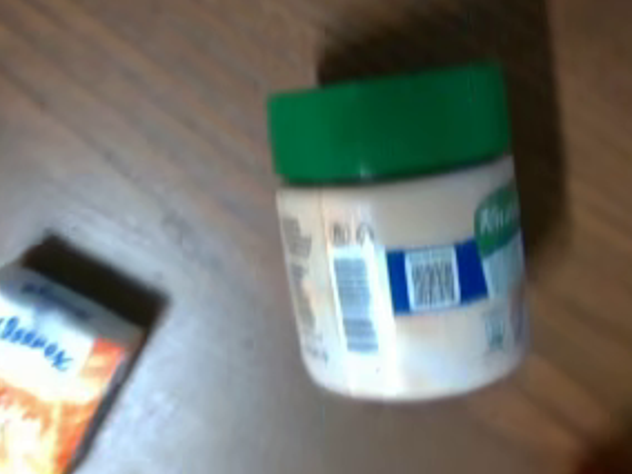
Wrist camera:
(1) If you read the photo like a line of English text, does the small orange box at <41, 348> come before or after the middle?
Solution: before
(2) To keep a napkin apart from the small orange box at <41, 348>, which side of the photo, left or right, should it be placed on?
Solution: right
